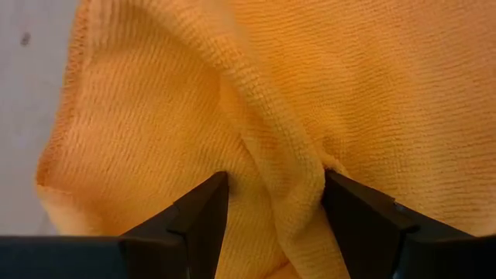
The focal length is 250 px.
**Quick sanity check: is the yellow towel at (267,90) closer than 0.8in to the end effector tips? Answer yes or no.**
no

